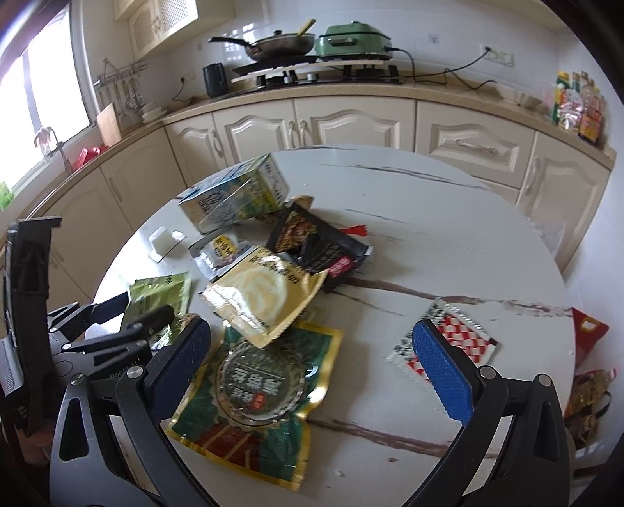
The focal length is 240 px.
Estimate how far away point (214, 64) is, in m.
1.09
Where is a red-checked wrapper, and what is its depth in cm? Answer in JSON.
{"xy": [456, 339], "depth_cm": 14.4}
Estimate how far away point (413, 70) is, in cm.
83.2
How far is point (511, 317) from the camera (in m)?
0.14
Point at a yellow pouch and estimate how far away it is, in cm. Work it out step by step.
Pixel: (265, 293)
Opposite edges: (231, 324), (287, 261)
Size in pixels = sqrt((287 - 231)^2 + (324 - 261)^2) = 84 px
Real size ≈ 6.8 cm
Depth = focal length * real size / size in pixels = 240 * 6.8 / 84 = 19.4 cm
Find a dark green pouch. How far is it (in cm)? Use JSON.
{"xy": [257, 390], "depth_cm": 13.7}
